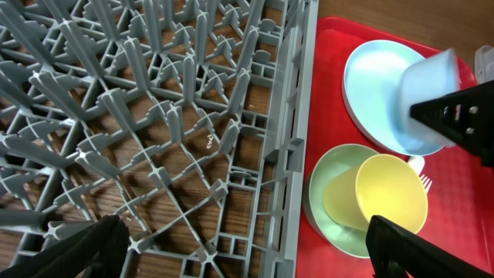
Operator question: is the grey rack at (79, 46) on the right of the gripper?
no
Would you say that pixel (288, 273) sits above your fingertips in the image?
No.
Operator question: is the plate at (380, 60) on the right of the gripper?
yes
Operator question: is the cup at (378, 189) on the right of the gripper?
yes
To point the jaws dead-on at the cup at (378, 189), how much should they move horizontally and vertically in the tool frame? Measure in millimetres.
The alignment correction needed for the cup at (378, 189) in the gripper frame is 144 mm right and 96 mm down.
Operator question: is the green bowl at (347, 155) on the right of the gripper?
yes
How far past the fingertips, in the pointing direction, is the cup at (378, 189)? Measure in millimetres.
151 mm or so.
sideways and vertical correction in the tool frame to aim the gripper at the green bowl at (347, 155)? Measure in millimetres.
The gripper should go 120 mm right and 76 mm down.
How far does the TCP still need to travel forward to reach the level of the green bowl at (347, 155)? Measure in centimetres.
Still 19.0 cm.
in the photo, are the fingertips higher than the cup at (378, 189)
No.
